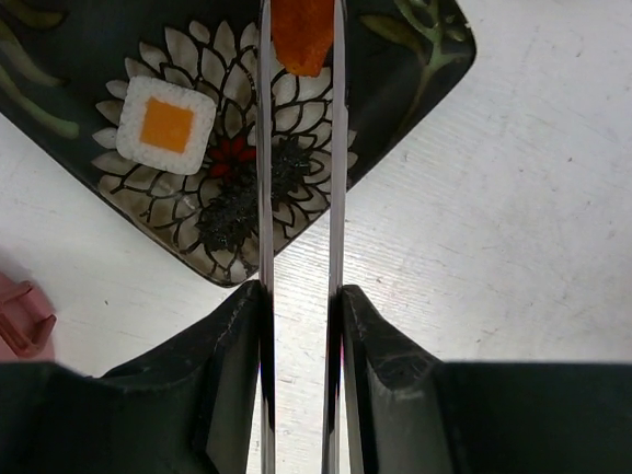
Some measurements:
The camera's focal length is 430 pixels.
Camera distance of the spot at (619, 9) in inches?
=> Roughly 9.9 in.
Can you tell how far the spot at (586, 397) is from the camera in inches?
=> Close to 1.3 in.
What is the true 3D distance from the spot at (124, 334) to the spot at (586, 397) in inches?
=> About 10.9 in, straight-line.
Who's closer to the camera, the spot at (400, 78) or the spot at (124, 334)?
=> The spot at (400, 78) is nearer the lens.
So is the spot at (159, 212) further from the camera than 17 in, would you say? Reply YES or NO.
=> NO
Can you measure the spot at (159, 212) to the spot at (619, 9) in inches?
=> They're about 11.3 in apart.
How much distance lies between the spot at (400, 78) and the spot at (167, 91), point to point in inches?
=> It's about 4.7 in.
